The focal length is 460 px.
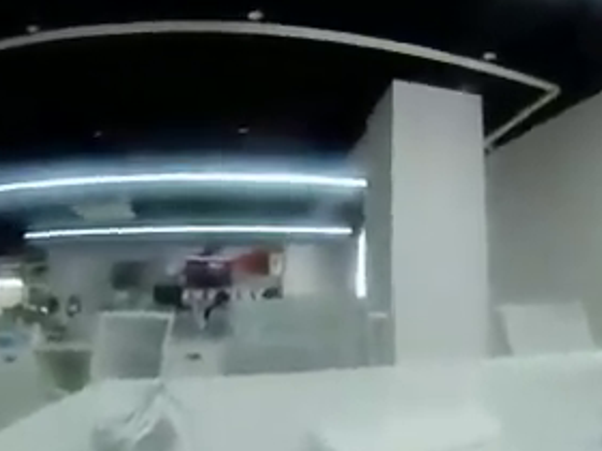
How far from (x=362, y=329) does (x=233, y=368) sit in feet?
1.384

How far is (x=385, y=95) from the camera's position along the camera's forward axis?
3.342m

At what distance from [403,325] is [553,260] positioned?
3.805ft

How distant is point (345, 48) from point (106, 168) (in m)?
2.677

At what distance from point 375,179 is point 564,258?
4.916 feet

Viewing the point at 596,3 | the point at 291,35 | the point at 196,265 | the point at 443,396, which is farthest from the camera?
the point at 196,265

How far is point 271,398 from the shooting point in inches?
26.59

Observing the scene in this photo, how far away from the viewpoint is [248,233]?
450.5 centimetres

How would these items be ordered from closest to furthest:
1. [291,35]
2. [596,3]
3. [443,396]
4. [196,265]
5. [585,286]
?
1. [443,396]
2. [596,3]
3. [585,286]
4. [291,35]
5. [196,265]

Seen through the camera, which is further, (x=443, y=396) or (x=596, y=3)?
(x=596, y=3)

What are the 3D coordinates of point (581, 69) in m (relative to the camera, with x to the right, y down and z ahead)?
(1.825, -1.181, 2.602)

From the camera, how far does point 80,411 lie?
518 mm

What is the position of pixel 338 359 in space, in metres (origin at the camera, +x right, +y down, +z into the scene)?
(0.107, 0.407, 1.345)

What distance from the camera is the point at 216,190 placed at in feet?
14.957

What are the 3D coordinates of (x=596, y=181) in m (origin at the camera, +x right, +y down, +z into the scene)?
(1.863, -0.353, 2.485)

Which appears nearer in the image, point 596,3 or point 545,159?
point 596,3

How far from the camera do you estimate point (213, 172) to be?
14.553ft

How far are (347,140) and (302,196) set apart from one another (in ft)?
2.493

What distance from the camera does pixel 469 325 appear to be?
9.593 ft

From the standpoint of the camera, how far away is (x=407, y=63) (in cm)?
303.3

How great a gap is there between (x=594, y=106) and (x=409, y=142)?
1320 millimetres

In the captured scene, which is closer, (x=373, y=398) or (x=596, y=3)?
(x=373, y=398)

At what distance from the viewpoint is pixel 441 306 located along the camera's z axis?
2.934 metres
